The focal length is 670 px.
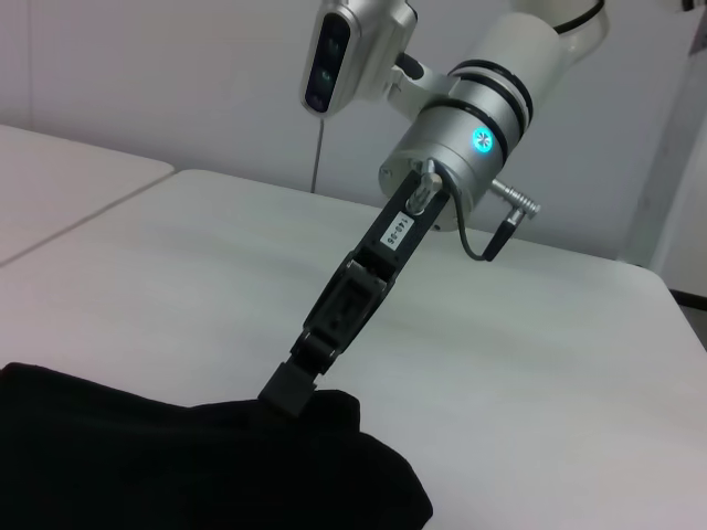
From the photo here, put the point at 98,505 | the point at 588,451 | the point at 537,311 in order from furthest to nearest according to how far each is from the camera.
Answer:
the point at 537,311 → the point at 588,451 → the point at 98,505

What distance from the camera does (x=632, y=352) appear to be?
558 millimetres

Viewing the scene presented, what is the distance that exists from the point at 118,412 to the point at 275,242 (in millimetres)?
305

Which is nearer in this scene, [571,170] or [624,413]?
[624,413]

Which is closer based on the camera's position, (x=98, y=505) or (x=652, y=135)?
(x=98, y=505)

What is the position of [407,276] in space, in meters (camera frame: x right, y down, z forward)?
(0.058, 0.008, 0.629)

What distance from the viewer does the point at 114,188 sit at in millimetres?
710

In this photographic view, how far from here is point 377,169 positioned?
805mm

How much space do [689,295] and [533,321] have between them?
1592 millimetres

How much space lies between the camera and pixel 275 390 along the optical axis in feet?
1.175

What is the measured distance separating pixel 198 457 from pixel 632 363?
1.186ft

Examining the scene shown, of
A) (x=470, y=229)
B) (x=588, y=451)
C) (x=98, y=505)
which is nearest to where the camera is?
(x=98, y=505)

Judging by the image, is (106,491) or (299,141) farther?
(299,141)

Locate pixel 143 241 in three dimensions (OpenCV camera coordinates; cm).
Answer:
(-18.2, -2.4, 60.6)

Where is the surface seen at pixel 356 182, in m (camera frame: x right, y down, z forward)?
(0.013, -0.104, 0.814)

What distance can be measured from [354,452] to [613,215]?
1.755ft

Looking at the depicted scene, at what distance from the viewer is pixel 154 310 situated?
0.497m

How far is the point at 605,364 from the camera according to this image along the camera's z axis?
530 mm

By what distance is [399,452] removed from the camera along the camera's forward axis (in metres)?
0.392

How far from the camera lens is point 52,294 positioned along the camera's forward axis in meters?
0.496

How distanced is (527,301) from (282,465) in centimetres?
34.6

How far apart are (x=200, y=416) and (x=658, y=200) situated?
1.448 m

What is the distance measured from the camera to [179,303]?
0.513m
